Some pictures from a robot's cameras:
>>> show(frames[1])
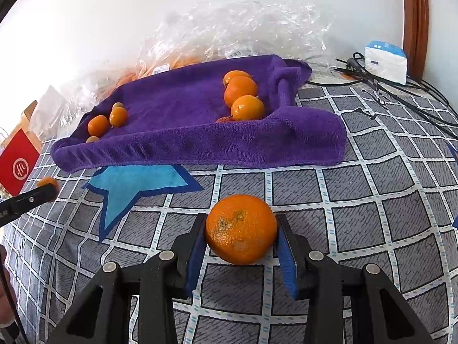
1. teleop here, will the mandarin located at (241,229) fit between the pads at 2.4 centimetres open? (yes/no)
No
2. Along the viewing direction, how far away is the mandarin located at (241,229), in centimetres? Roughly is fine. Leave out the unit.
10
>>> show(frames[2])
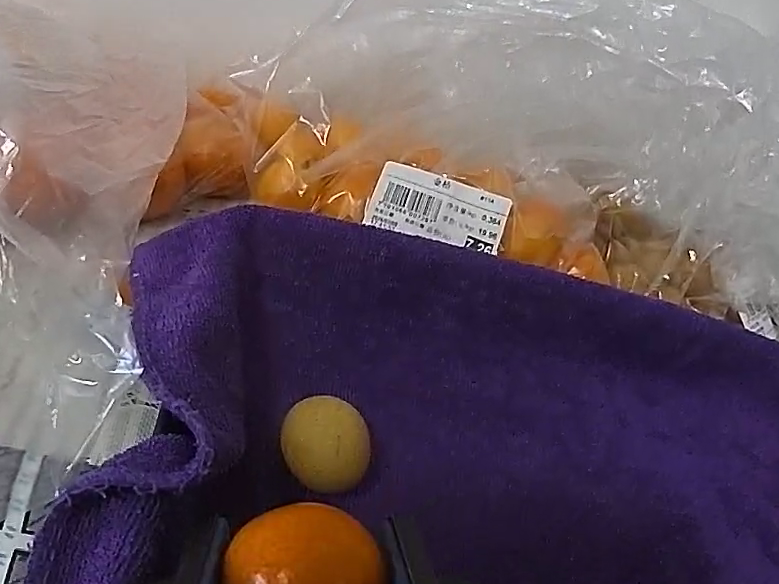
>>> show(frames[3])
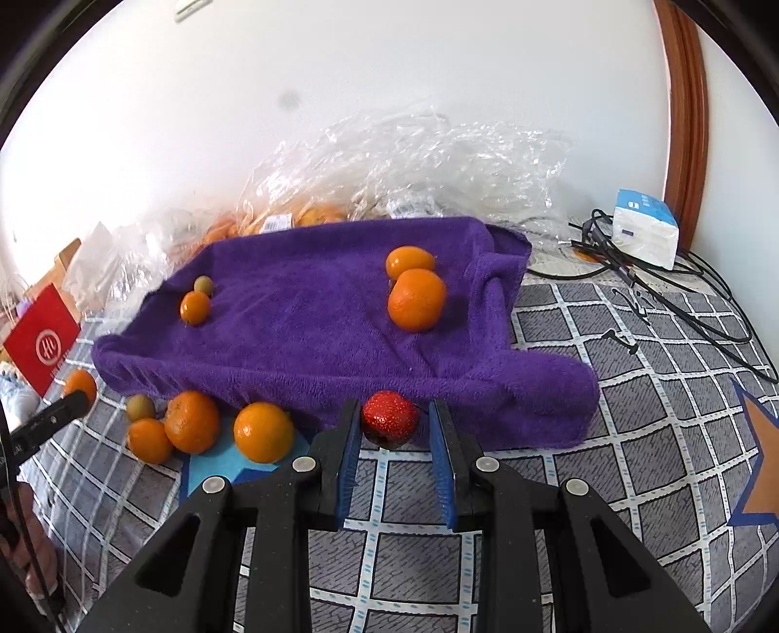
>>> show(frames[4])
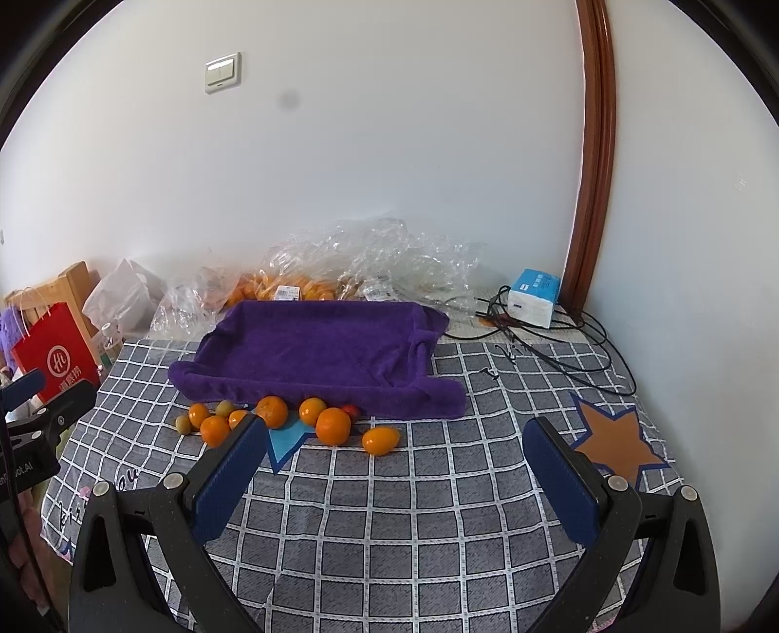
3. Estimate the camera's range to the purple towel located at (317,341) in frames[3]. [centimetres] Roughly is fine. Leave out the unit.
21
